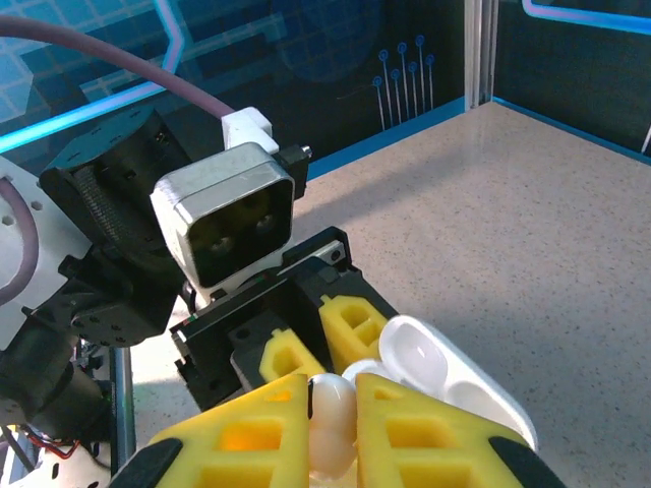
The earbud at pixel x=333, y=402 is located 0.7 centimetres from the end effector's fingertips.
